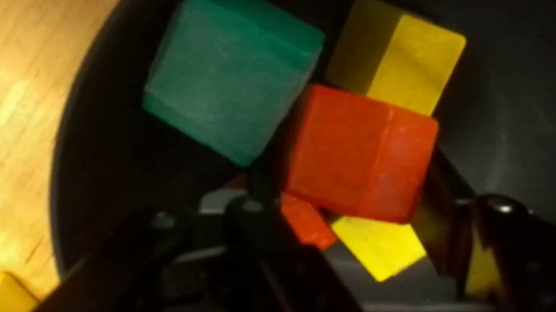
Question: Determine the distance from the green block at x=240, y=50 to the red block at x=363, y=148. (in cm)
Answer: 4.0 centimeters

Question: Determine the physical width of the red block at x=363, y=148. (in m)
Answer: 0.034 meters

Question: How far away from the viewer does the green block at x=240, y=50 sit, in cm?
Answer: 14.5 centimeters

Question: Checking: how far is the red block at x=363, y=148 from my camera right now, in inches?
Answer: 5.8 inches

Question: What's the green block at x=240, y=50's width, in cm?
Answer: 3.7 centimeters

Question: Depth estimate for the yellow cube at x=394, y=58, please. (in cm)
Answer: 16.2 centimeters

